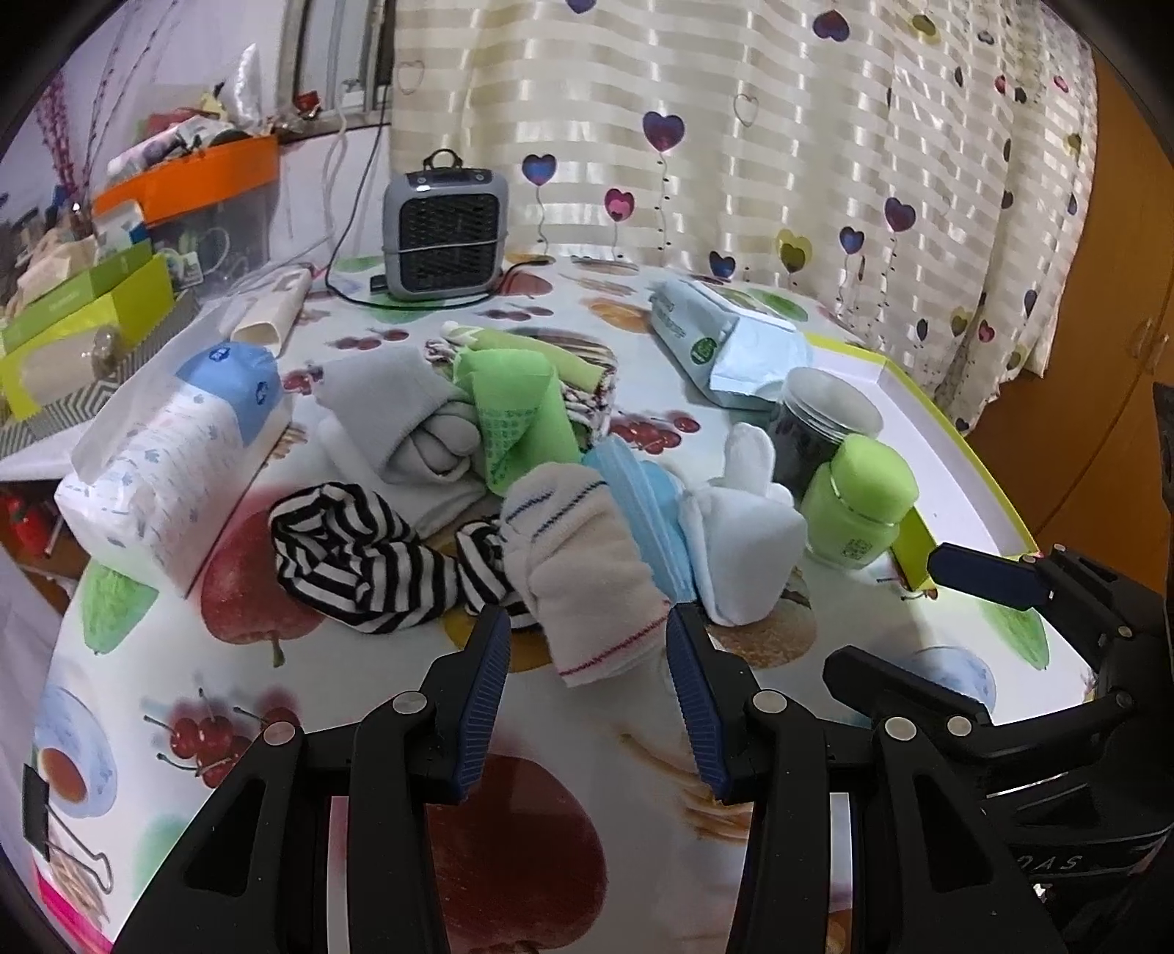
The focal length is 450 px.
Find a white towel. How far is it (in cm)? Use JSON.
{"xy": [572, 561], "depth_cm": 14.7}
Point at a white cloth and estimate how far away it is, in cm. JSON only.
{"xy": [743, 528], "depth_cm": 17.3}
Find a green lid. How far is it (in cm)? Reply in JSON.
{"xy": [874, 478], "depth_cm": 19.0}
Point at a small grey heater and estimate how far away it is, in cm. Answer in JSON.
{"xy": [442, 216], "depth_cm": 33.3}
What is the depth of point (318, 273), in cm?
45.0
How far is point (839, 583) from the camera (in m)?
0.218
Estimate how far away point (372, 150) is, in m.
0.441
